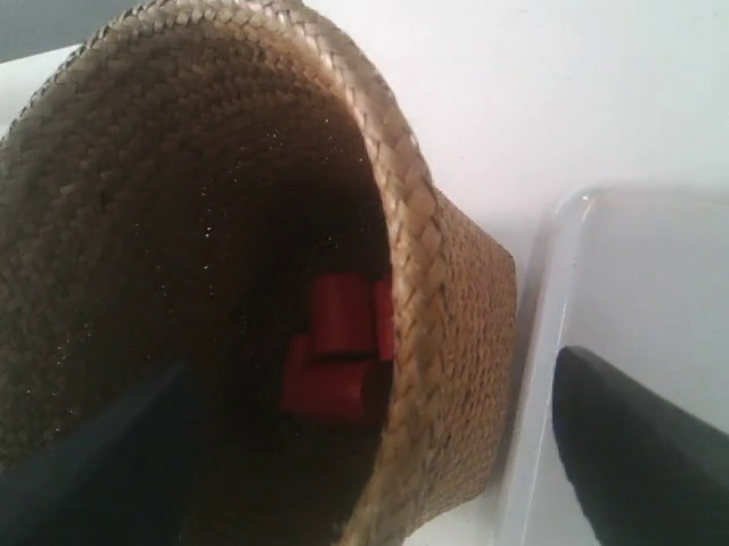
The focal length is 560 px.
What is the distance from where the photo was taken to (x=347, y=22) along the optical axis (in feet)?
1.670

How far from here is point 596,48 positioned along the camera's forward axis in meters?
0.391

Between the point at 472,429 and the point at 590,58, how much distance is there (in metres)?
0.280

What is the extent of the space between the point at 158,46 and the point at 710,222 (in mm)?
303

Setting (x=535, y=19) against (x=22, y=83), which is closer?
(x=535, y=19)

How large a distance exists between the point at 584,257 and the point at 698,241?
2.38 inches

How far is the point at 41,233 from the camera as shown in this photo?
0.855 ft

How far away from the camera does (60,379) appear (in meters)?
0.272

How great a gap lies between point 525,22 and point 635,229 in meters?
0.184

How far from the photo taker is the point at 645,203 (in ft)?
1.122

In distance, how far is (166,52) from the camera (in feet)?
0.771

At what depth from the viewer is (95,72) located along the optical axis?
239 mm

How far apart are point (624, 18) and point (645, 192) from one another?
132 mm

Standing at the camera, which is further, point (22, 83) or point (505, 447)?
point (22, 83)

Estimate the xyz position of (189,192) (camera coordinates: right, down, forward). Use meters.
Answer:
(-0.097, -0.031, 0.315)

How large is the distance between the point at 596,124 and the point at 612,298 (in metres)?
0.118

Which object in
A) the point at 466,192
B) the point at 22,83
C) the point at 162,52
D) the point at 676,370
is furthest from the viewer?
the point at 22,83

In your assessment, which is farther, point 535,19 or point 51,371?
point 535,19

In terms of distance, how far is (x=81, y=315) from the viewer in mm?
283

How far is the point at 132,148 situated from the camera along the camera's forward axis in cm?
27.6

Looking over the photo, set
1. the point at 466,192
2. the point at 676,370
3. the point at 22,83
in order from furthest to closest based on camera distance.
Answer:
the point at 22,83 → the point at 466,192 → the point at 676,370

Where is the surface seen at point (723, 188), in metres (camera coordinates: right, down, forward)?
(0.207, -0.034, 0.325)

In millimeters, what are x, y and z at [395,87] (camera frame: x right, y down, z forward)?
(27, -131, 460)
